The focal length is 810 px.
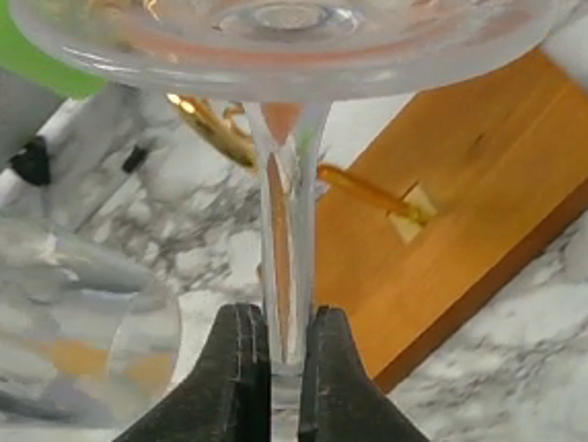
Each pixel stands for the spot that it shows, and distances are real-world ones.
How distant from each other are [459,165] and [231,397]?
1.102ft

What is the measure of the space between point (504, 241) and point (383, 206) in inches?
2.68

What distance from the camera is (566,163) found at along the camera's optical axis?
0.37 meters

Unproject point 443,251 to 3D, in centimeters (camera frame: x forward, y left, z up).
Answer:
(40.7, -7.6, -1.6)

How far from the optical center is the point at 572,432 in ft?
1.14

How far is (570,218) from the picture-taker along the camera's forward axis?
1.238 feet

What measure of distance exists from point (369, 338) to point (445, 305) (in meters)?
0.05

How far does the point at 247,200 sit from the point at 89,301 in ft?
1.02

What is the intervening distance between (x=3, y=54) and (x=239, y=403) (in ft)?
1.02

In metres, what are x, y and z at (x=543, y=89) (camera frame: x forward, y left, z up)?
(0.393, -0.123, 0.065)

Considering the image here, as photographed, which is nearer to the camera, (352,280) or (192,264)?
(352,280)

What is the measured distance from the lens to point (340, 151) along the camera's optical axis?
51.8 cm

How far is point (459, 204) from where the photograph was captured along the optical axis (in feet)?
1.34

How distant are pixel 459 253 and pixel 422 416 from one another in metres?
0.09

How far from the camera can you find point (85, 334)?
260 mm

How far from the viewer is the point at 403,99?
49.2cm

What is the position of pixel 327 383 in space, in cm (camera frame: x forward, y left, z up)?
(10.2, -0.4, -2.1)

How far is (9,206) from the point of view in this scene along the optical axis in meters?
0.86

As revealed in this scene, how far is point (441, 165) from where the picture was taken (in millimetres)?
425
